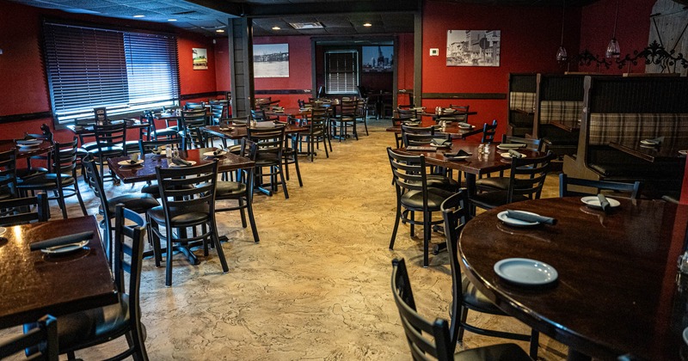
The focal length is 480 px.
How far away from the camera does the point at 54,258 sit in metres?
1.87

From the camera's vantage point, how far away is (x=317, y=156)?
822cm

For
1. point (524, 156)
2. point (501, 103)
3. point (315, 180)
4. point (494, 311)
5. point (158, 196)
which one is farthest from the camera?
point (501, 103)

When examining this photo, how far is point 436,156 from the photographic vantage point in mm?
3812

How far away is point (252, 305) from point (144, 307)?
68cm

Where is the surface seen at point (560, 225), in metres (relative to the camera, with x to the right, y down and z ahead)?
(0.91, 0.19, 2.03)

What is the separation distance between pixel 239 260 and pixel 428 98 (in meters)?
6.37

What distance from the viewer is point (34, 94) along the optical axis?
748cm

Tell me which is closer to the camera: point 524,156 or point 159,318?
point 159,318

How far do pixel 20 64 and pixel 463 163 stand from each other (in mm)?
6969

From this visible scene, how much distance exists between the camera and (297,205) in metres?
5.25

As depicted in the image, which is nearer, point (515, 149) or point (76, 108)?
point (515, 149)

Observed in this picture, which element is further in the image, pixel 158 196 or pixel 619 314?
pixel 158 196

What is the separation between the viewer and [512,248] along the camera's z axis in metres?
1.78

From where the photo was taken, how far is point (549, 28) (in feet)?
28.6

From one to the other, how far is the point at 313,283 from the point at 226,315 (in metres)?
0.65

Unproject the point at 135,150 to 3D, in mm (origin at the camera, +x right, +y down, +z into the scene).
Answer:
(-3005, -428, 6961)

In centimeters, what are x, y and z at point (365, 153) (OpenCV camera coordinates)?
(37, -48, 850)

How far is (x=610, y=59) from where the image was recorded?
24.2 ft

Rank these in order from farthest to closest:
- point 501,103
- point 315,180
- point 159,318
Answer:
point 501,103 → point 315,180 → point 159,318

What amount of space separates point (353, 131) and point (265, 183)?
200 inches

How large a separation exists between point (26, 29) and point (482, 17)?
751 cm

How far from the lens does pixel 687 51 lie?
215 inches
